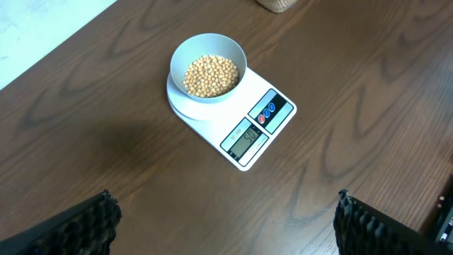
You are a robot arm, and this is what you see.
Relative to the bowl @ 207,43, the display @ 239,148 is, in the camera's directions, 6 centimeters right, 18 centimeters down and 1 centimeter back.
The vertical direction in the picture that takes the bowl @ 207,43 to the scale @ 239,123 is down.
